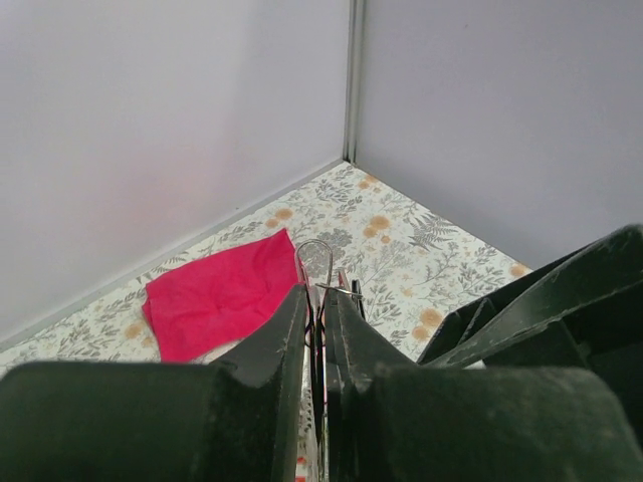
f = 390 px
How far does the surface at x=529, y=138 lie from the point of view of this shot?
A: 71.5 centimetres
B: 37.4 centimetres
A
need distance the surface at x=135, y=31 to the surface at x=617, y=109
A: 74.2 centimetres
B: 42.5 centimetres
A
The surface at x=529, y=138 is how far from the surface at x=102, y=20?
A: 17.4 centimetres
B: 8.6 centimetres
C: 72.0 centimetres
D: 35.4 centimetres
C
